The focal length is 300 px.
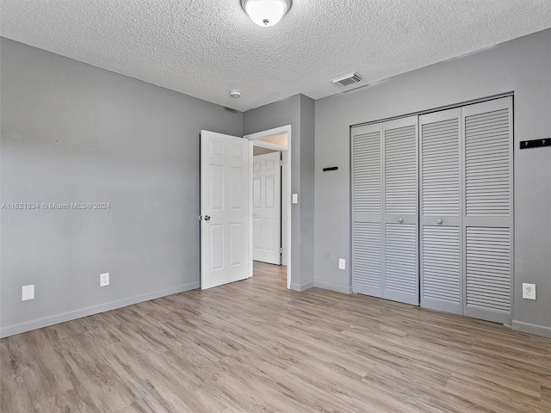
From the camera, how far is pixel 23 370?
2.00 meters

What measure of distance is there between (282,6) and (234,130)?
8.20 ft

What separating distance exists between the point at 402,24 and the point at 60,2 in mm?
2510

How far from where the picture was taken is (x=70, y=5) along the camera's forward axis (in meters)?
2.12

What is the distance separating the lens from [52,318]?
273cm

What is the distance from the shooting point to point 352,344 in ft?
7.74

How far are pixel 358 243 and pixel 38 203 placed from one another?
3.33 meters

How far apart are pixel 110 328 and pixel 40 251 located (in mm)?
930

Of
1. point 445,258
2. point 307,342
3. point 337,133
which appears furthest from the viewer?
point 337,133

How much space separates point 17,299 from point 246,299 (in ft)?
6.87

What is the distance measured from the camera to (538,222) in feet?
8.10

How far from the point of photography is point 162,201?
3588 millimetres

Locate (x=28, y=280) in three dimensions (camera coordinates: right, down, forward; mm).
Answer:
(-2158, 652, 2613)

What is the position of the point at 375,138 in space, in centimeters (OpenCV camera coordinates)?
(118, -80, 352)

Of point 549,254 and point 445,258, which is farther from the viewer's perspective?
point 445,258

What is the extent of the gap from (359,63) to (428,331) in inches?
102

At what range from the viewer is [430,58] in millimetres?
2896

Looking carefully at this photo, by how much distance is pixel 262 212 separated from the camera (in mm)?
5629

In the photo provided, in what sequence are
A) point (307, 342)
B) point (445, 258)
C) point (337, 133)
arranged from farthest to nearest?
1. point (337, 133)
2. point (445, 258)
3. point (307, 342)

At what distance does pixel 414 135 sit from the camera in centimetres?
322

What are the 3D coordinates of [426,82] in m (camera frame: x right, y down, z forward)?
(1.57, -1.29, 3.09)

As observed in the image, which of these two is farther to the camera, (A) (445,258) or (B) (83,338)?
(A) (445,258)
